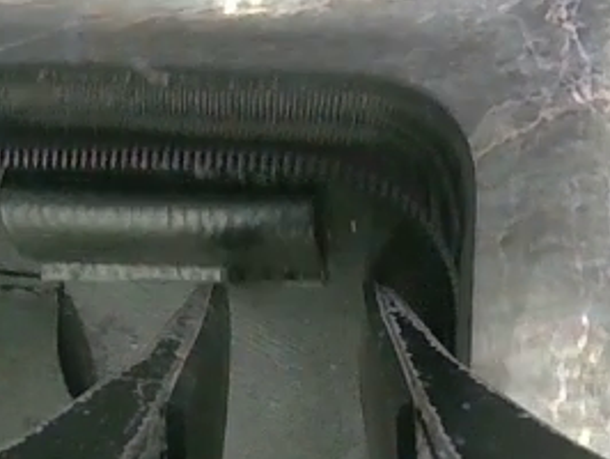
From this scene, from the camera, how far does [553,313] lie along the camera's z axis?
166 mm

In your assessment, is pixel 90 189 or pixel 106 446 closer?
pixel 106 446

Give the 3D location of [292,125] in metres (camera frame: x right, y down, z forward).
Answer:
(-0.002, -0.018, 0.153)

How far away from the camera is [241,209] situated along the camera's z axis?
0.158 metres

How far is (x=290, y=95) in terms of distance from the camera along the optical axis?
0.156 meters

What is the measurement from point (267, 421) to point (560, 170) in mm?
77

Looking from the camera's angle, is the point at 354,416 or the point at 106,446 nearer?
the point at 106,446

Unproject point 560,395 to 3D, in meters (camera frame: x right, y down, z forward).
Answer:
(0.049, 0.031, 0.172)

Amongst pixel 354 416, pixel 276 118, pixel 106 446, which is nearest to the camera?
pixel 106 446

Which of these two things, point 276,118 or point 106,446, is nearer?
point 106,446

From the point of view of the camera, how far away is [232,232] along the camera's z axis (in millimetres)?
160

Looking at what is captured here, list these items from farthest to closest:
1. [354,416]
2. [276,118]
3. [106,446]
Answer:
[354,416], [276,118], [106,446]

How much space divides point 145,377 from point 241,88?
0.229ft

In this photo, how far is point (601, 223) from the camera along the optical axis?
0.158m

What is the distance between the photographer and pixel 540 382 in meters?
0.172

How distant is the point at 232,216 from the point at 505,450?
3.38 inches

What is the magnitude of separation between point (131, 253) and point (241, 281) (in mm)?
21

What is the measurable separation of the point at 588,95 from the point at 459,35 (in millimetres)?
24

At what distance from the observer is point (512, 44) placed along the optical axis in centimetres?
15.0

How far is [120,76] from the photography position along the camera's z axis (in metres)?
0.169

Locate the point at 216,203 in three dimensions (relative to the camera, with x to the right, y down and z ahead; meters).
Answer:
(-0.016, -0.005, 0.160)

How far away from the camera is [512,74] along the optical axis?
152mm

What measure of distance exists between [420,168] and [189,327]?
50mm
